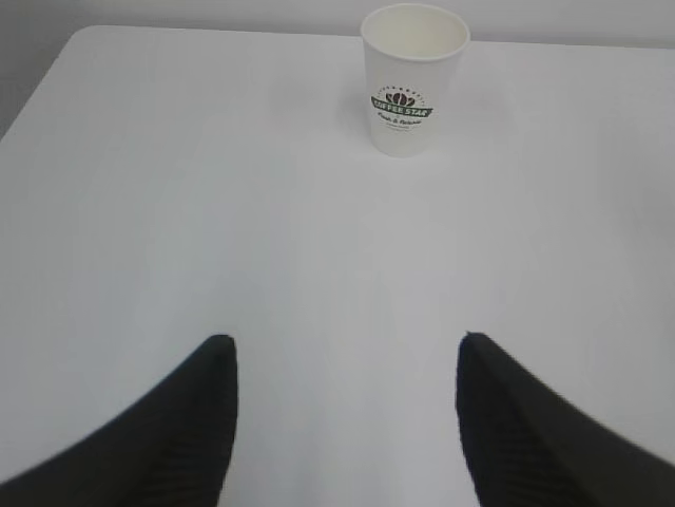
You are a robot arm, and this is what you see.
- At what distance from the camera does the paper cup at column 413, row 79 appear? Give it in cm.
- 42.8 centimeters.
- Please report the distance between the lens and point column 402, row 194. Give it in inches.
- 18.7 inches.
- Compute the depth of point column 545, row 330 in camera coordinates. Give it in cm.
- 38.7 centimeters.
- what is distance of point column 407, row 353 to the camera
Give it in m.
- 0.374 meters.
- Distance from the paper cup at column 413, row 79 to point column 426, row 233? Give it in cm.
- 12.9 centimeters.
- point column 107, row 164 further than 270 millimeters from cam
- Yes.
